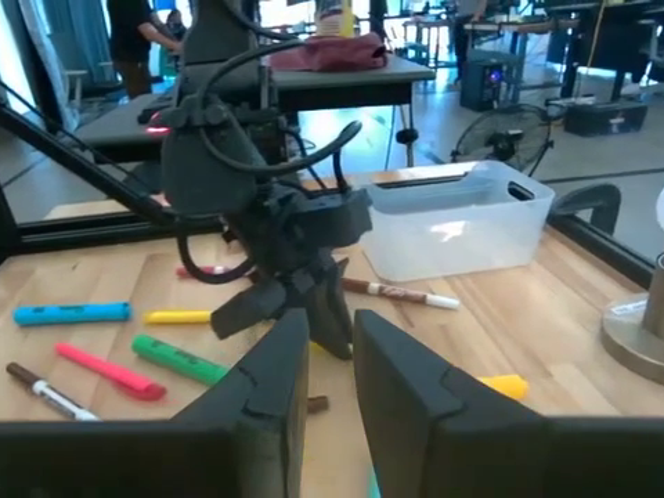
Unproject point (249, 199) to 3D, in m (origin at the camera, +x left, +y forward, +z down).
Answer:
(0.052, 0.279, -0.031)

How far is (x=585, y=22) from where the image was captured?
13.127ft

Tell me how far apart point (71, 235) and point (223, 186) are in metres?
0.422

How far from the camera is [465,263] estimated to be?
19.64 inches

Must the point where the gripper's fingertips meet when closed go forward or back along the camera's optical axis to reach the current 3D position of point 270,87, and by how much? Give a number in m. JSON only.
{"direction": "forward", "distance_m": 0.235}

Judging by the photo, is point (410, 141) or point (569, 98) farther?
point (569, 98)

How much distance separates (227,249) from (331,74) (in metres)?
0.575

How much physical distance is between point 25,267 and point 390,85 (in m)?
0.744

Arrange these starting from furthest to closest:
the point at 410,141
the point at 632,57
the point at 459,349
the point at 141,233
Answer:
1. the point at 632,57
2. the point at 410,141
3. the point at 141,233
4. the point at 459,349

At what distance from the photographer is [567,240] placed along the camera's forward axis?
1.858 ft

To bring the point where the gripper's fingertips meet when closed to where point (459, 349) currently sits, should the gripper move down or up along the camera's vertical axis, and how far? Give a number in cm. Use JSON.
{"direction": "down", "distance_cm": 6.8}

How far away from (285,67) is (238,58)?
765 millimetres

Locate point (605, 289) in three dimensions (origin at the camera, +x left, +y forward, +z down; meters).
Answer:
(-0.272, 0.474, 0.041)

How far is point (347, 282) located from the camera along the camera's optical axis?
0.481 m

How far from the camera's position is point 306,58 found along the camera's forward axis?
1.003m

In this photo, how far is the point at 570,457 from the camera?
1.50 inches

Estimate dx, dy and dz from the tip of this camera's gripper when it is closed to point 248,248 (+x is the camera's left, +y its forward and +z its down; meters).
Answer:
(0.064, 0.228, -0.020)

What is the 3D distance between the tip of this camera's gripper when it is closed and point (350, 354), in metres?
0.286

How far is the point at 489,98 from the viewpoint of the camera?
14.432 ft

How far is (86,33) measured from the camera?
12.211 ft

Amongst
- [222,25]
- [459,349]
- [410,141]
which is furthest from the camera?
[410,141]

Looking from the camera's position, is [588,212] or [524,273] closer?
[524,273]

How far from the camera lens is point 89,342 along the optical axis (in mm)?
409

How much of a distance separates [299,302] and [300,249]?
0.039m

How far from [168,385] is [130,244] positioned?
0.968ft

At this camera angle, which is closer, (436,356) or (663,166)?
(436,356)

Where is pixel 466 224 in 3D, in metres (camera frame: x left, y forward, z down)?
(-0.137, 0.477, -0.025)
